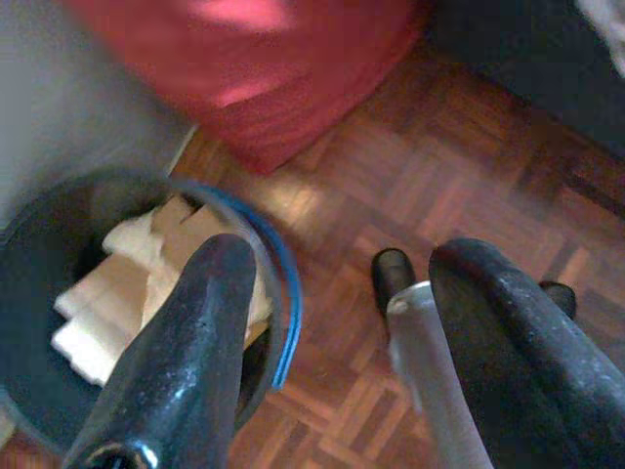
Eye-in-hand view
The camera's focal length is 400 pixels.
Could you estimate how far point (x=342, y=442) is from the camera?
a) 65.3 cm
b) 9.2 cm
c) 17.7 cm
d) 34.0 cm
a
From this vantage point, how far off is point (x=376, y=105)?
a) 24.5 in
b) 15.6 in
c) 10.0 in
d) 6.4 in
a
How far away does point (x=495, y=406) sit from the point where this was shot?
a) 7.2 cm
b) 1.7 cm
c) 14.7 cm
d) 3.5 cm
a
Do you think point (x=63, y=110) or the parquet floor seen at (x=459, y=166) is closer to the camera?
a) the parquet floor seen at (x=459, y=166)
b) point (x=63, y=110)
b
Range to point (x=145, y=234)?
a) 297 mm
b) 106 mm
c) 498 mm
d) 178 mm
c
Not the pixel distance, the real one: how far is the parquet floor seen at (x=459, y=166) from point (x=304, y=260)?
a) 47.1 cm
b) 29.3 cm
b
